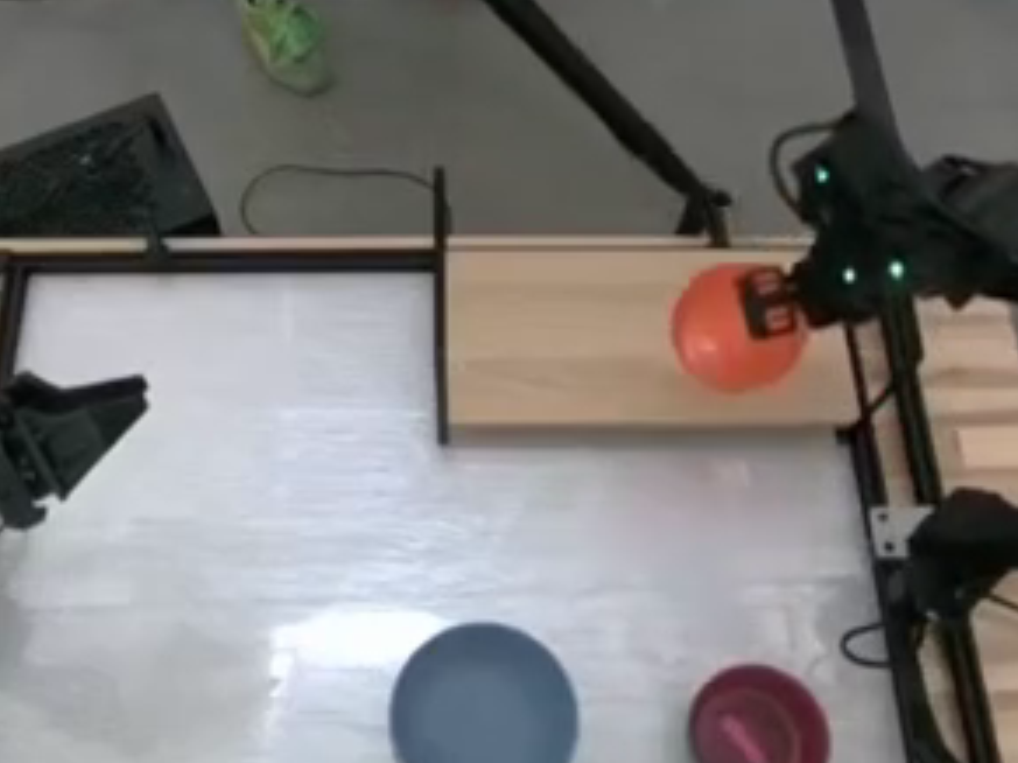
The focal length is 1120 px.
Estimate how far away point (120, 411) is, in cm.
69.4
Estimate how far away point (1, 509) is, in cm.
63.3
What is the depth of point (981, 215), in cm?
69.4
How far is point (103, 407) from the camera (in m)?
0.688
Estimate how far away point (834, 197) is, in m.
0.789
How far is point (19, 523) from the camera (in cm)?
63.7
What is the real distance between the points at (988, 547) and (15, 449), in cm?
73.0
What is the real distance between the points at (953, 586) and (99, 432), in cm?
69.8
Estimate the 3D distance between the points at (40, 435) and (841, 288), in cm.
59.0
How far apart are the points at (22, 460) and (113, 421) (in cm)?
6.0
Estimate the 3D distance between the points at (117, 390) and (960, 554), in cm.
66.9
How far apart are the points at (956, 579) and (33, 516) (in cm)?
72.4
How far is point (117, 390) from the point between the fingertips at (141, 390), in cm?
3.1
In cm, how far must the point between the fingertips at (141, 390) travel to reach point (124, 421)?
3.7
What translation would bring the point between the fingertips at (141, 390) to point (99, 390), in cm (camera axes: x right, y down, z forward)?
-3.3, -0.1, 2.1
